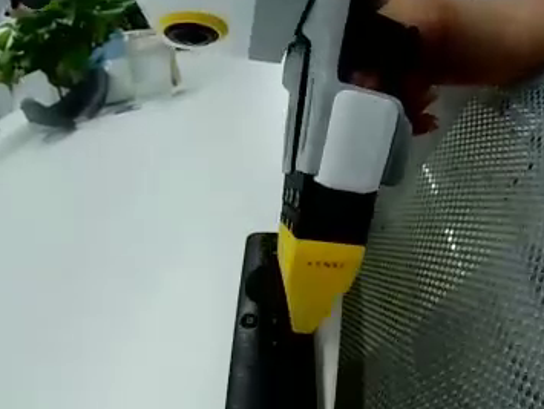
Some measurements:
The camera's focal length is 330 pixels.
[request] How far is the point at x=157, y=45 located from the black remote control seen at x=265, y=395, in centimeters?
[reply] Around 59.0 cm
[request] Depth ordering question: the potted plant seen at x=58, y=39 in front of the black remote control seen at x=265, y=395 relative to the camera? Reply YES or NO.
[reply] NO
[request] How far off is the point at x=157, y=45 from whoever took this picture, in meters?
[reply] Around 0.517 m
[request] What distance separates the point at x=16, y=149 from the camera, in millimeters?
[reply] Around 457 mm
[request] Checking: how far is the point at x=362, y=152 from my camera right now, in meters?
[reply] Around 0.093 m
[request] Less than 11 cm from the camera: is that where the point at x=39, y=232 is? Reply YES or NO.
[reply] NO
